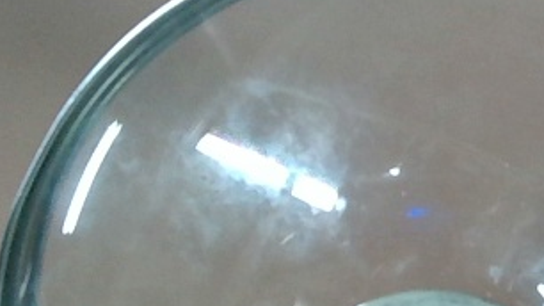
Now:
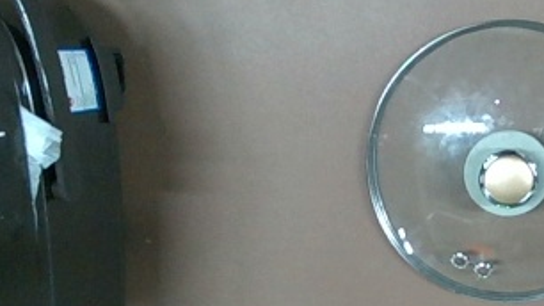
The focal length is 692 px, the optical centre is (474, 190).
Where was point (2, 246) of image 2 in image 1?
out of view
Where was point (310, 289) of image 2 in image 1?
[1, 54]
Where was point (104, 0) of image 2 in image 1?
out of view
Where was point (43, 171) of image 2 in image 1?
out of view
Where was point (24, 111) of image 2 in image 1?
out of view
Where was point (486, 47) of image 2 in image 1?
out of view
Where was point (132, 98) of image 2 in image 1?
out of view
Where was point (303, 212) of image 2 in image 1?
out of view
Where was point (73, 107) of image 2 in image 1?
out of view
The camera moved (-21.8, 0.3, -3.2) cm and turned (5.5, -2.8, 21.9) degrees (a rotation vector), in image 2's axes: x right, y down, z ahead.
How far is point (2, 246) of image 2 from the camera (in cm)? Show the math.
Match in image 1: out of view, so can't triangulate
Depth: about 44.0 cm
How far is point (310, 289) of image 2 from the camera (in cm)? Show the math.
Match in image 1: (1, 54)
Lens distortion: too large to triangulate
Depth: about 61.1 cm
